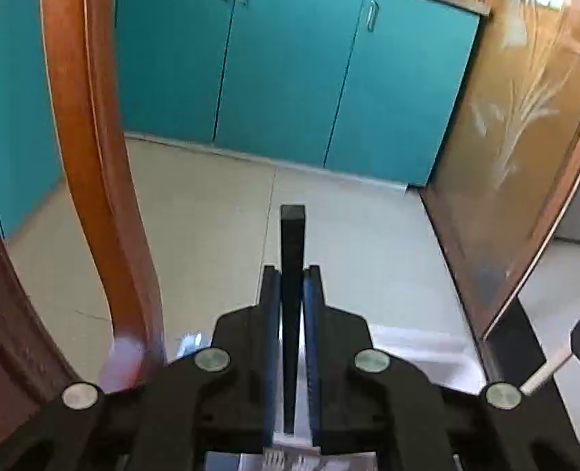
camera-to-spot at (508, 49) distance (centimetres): 108
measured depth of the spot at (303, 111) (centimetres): 143
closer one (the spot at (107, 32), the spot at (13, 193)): spot at (107, 32)
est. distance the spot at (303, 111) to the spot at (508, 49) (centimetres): 73
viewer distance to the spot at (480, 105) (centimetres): 124
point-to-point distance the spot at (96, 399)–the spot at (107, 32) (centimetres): 19
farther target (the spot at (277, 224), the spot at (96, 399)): spot at (277, 224)
